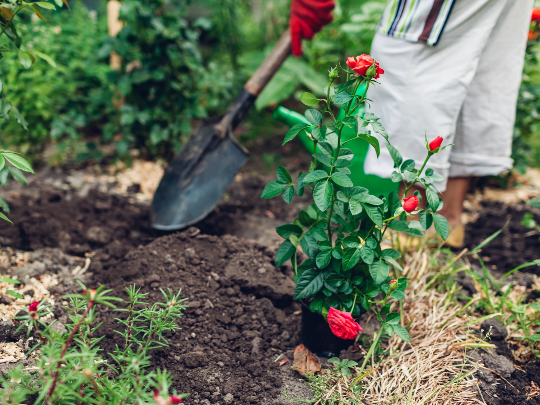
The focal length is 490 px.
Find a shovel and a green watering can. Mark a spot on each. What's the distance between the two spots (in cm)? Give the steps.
Shovel: at (210, 156), depth ≈ 128.7 cm
Green watering can: at (354, 145), depth ≈ 118.0 cm
Difference in the image plane ≈ 36.4 cm
Depth difference = 128.7 - 118.0 = 10.7 cm
Distance = √(difference in the image plane² + depth difference²) = √(36.4² + 10.7²) = 37.9 cm
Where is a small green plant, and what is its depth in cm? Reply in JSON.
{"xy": [352, 212], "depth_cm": 77.4}
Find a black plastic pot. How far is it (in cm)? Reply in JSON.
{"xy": [320, 334], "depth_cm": 88.5}
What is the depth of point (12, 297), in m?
0.901
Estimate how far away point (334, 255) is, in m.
0.809
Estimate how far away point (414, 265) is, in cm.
104.4
